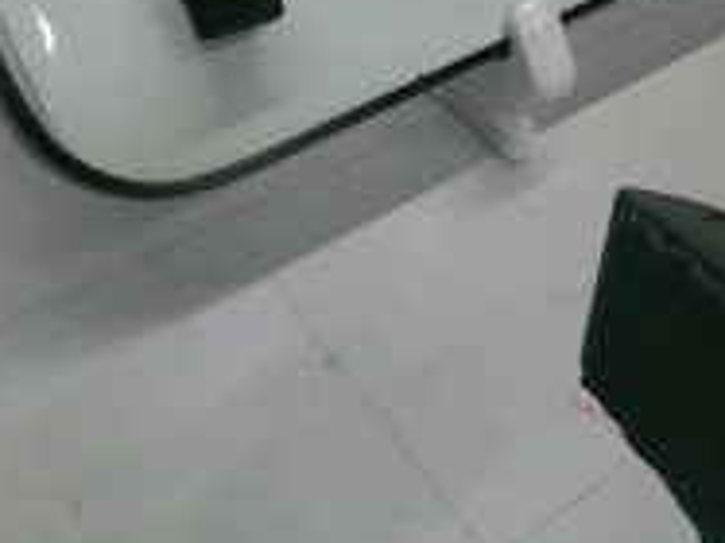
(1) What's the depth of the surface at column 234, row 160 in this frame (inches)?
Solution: ~6.4 in.
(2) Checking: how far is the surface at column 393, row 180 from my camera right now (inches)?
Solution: ~8.3 in.
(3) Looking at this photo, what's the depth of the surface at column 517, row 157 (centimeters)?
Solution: ~22.0 cm.
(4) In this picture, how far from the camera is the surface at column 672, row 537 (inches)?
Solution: ~6.8 in.
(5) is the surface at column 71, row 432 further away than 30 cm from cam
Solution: No.
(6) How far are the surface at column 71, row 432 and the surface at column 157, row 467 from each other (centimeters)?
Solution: ~1.8 cm.
